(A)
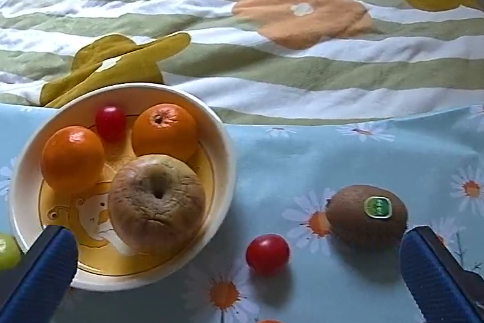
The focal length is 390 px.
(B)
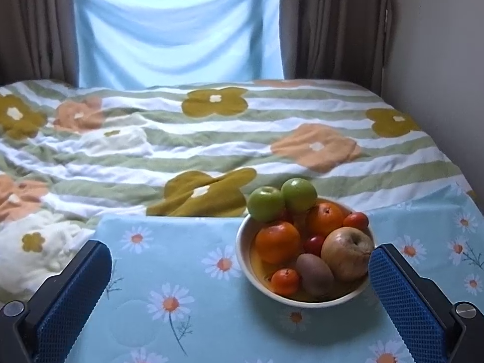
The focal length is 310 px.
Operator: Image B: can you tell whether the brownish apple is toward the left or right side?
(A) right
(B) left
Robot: A
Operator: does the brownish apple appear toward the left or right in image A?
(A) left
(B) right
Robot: A
